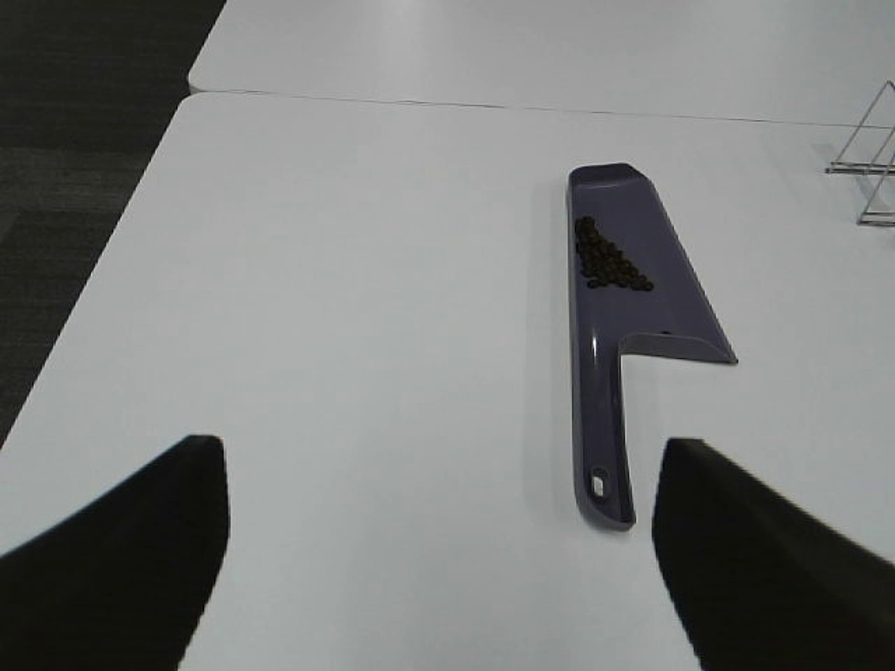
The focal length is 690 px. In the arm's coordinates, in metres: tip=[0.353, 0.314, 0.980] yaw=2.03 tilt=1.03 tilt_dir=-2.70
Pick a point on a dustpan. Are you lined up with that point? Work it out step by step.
Dustpan: pixel (606, 404)
Where the gripper would land if lowered straight down: below the image
Error right in the image ≈ 0.113 m
Error up in the image ≈ 0.167 m
Image right, in the arm's axes = (cos(yaw), sin(yaw)) = (cos(2.03), sin(2.03)) = (-0.443, 0.896)
Image up, in the arm's axes = (-sin(yaw), cos(yaw)) = (-0.896, -0.443)
Move = error right × image right + error up × image up = 0.113 × (-0.443, 0.896) + 0.167 × (-0.896, -0.443) = (-0.200, 0.027) m
New position = tip + move = (0.353, 0.314) + (-0.200, 0.027) = (0.153, 0.341) m
Length of the move = √((-0.200)² + 0.027²) = 0.202 m
Lined up (within 0.02 m)? 0.202 ≥ 0.02, so no
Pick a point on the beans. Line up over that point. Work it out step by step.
Beans: pixel (606, 259)
Where the gripper would land if lowered straight down: below the image
Error right in the image ≈ 0.134 m
Error up in the image ≈ 0.296 m
Image right, in the arm's axes = (cos(yaw), sin(yaw)) = (cos(2.03), sin(2.03)) = (-0.443, 0.896)
Image up, in the arm's axes = (-sin(yaw), cos(yaw)) = (-0.896, -0.443)
Move = error right × image right + error up × image up = 0.134 × (-0.443, 0.896) + 0.296 × (-0.896, -0.443) = (-0.325, -0.011) m
New position = tip + move = (0.353, 0.314) + (-0.325, -0.011) = (0.028, 0.303) m
Length of the move = √((-0.325)² + (-0.011)²) = 0.325 m
Lined up already (within 0.02 m)? 0.325 ≥ 0.02, so no
